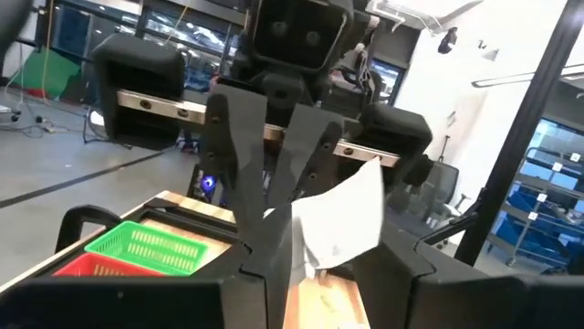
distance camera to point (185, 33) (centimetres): 450.7
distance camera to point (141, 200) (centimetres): 261.1
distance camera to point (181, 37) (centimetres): 450.9
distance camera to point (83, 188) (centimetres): 248.4
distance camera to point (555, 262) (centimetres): 383.8
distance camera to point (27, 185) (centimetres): 224.5
